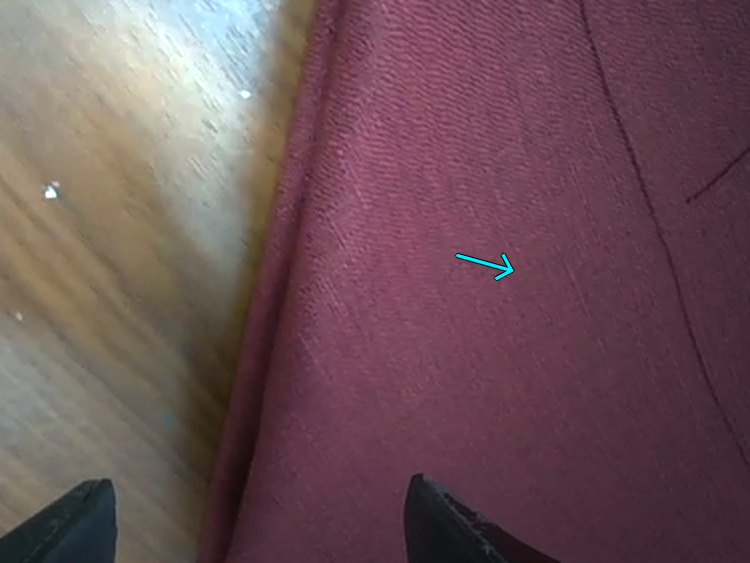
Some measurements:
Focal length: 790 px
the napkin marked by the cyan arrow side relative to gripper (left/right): right
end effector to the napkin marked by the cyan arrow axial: 77 mm
